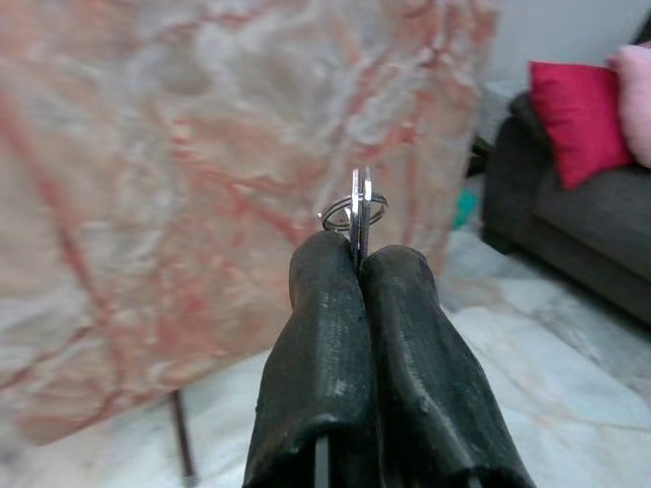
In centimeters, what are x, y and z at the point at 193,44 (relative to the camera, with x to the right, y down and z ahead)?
(-15.7, -23.5, 48.5)

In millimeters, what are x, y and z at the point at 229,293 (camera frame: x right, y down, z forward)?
(-165, 85, 697)

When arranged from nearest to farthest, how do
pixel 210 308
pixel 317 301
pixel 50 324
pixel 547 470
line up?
pixel 317 301 < pixel 50 324 < pixel 210 308 < pixel 547 470

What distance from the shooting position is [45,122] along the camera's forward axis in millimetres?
446

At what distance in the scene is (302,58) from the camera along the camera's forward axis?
0.566 metres

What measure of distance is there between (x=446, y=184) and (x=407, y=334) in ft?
2.784

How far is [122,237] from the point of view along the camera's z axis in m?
0.554

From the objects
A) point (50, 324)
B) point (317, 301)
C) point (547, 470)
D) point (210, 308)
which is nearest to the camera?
point (317, 301)

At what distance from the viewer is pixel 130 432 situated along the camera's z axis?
88.8 centimetres

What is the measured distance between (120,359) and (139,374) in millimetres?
51

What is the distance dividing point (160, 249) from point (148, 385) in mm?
269

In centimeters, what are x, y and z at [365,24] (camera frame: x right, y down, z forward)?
(5.6, -31.6, 59.2)

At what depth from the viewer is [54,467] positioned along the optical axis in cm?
82.8

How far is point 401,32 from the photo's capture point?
0.630 meters

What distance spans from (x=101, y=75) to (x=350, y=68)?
1.100 feet

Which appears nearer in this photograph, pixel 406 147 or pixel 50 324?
pixel 50 324

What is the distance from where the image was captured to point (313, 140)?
0.639 m

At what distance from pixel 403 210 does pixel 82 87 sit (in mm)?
580

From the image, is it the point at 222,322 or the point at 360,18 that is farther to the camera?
the point at 222,322

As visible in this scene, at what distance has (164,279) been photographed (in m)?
0.619

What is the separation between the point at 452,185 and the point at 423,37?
0.323m

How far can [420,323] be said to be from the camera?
6.5 cm

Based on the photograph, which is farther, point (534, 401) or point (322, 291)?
point (534, 401)
